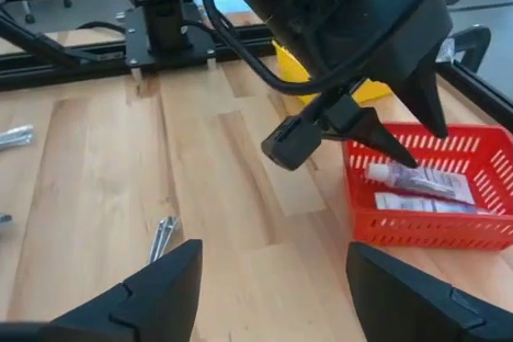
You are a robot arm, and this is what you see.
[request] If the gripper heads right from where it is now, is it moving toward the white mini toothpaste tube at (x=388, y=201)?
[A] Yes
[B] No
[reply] A
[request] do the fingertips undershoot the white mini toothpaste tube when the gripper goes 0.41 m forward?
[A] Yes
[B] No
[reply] B
